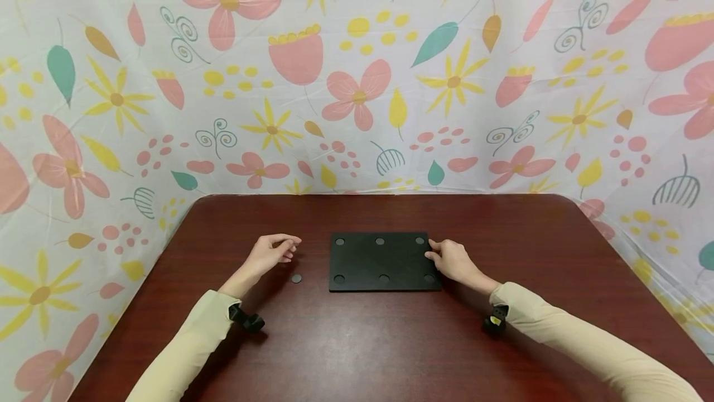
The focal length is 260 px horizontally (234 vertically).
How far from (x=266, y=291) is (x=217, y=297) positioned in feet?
0.47

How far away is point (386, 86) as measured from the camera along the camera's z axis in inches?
19.56

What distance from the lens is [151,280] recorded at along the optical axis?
0.54 m

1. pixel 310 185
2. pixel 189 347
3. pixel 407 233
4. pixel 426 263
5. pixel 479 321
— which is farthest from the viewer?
pixel 310 185

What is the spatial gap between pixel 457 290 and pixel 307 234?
347 millimetres

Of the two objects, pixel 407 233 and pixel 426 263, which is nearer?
pixel 426 263

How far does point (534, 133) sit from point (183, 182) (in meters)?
0.84

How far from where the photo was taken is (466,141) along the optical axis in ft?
1.95

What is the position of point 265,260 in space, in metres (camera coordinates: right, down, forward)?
(-0.144, 0.116, 0.465)

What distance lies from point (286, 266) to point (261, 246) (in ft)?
0.35

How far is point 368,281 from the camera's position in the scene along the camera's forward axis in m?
0.53

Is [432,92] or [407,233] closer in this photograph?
[432,92]

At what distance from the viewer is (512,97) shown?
488mm

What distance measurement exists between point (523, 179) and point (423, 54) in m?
0.45

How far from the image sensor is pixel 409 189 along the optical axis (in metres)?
0.70

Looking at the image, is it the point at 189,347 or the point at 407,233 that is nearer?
the point at 189,347

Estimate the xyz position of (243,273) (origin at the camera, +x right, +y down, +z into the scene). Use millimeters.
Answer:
(-171, 133, 438)

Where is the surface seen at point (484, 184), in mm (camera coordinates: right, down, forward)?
(359, -49, 690)

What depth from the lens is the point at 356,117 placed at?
1.775 feet

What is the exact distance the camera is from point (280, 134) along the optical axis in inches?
22.17

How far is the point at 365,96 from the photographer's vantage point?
50.8cm

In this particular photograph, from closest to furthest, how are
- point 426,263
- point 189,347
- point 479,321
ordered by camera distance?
point 189,347
point 479,321
point 426,263

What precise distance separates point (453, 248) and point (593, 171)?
1.518 feet
